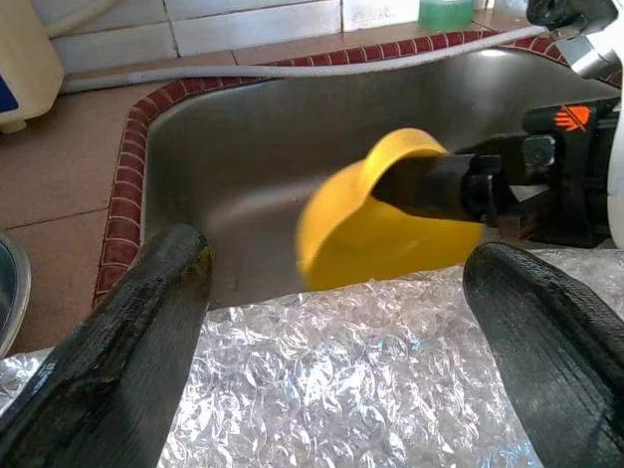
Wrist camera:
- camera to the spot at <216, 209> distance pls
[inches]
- 16.7 inches
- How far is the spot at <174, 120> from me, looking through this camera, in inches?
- 14.1 inches
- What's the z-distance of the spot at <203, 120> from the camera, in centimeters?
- 38.4 centimeters
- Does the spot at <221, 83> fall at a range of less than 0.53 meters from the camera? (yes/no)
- Yes
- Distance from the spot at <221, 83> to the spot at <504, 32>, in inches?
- 11.9 inches
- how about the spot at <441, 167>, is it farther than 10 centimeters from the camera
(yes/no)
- Yes
